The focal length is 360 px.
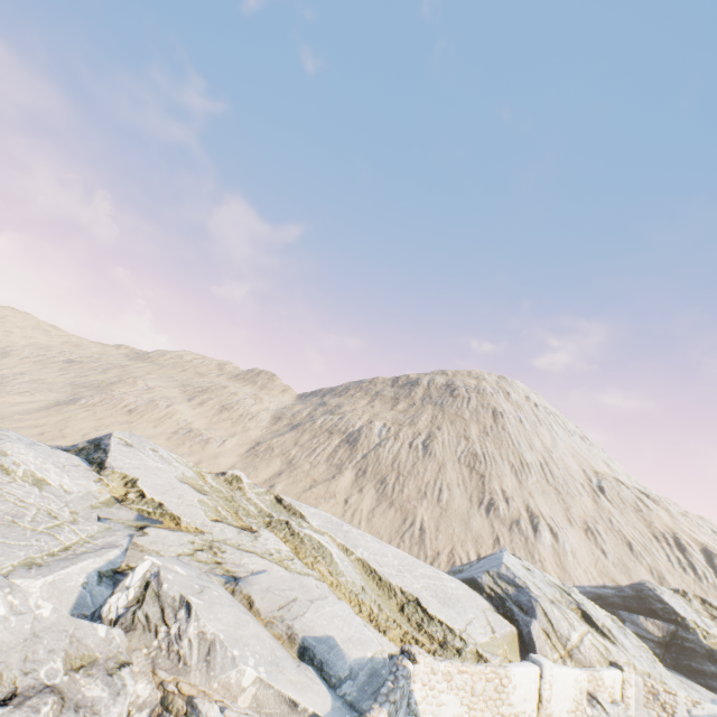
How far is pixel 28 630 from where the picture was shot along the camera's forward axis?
5332 mm

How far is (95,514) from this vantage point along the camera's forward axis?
1132cm

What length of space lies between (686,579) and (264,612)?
60.4m

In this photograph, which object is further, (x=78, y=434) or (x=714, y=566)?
(x=78, y=434)

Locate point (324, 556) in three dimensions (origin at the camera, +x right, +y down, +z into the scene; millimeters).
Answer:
(-1457, 8433, 15289)

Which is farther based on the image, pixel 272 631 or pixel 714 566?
pixel 714 566

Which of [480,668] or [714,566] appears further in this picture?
[714,566]

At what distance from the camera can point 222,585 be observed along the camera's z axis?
9.71m

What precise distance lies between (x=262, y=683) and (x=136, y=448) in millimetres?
12087

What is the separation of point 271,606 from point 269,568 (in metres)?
3.30

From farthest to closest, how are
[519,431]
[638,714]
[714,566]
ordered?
[519,431], [714,566], [638,714]

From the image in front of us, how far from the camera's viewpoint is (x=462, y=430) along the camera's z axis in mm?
70000

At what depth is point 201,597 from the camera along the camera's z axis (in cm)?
748

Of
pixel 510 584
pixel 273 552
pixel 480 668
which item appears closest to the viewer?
pixel 480 668

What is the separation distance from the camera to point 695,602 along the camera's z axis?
27.9 m

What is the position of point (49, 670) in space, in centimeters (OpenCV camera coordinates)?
(-449, 454, 522)

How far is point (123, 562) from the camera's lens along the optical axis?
995 centimetres

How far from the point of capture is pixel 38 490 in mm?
10859

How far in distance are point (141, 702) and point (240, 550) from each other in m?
6.78

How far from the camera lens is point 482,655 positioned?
46.7 ft

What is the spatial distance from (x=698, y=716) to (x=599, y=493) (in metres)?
52.9

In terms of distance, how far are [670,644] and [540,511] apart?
86.8 feet

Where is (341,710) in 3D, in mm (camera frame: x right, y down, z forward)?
(-380, 7701, 7836)
